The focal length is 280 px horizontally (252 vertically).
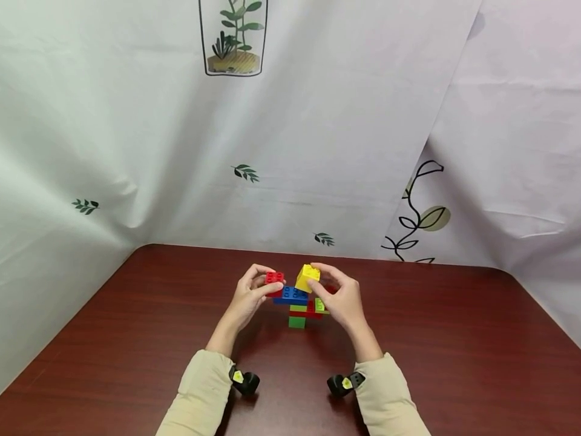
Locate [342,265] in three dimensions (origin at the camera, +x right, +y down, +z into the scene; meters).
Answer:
(0.140, 0.142, 0.751)

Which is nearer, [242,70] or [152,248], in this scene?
[242,70]

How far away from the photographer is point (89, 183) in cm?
55.0

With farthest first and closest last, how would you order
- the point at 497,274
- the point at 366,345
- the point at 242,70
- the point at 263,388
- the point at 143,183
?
the point at 497,274 > the point at 143,183 > the point at 242,70 > the point at 263,388 > the point at 366,345

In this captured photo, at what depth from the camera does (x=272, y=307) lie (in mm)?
591

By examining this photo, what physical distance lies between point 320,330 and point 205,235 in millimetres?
391

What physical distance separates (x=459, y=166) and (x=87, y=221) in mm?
756

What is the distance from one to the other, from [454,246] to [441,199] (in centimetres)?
15.3

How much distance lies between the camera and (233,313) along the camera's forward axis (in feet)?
1.46

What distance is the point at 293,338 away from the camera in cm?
53.5

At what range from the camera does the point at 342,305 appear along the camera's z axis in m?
0.44

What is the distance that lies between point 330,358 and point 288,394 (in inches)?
3.92

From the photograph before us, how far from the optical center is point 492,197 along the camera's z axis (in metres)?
0.57

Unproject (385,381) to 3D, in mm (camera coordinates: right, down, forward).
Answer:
(124, 238, 367)

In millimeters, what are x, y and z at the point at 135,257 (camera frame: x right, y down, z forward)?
(-421, 118, 746)

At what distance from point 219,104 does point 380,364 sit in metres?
0.55

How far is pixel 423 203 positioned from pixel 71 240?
735 millimetres

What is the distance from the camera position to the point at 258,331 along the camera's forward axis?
545mm

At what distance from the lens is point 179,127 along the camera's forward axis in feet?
1.83

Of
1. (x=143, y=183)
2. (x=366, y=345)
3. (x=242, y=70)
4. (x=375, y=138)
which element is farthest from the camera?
(x=143, y=183)

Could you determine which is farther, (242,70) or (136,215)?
(136,215)

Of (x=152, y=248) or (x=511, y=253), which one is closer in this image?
(x=511, y=253)

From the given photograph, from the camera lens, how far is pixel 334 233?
2.362ft
